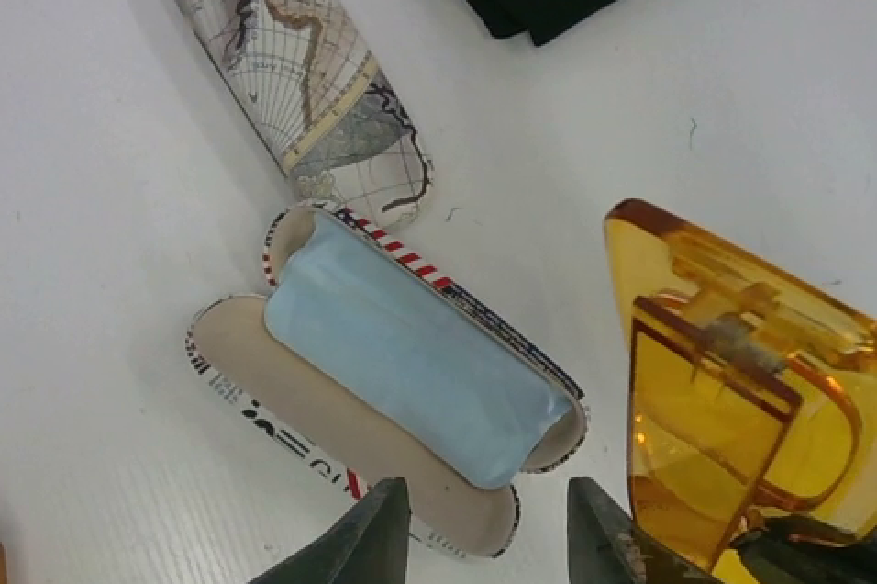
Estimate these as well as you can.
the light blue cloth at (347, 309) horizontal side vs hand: Left.
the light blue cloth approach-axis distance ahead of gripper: 146 millimeters.
